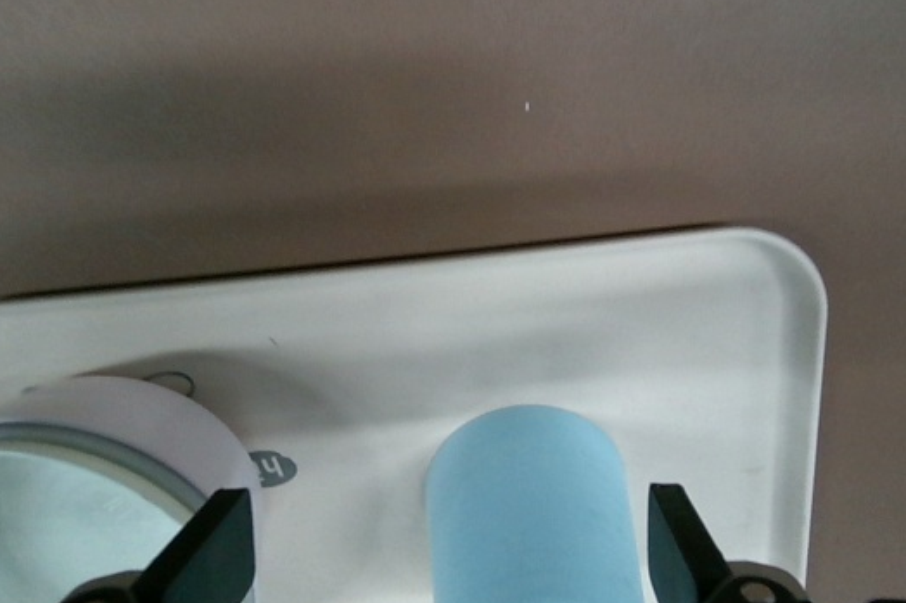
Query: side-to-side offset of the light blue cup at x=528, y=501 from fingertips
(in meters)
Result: right 0.020 meters
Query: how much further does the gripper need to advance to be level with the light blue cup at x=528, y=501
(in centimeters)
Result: 3.9 centimeters
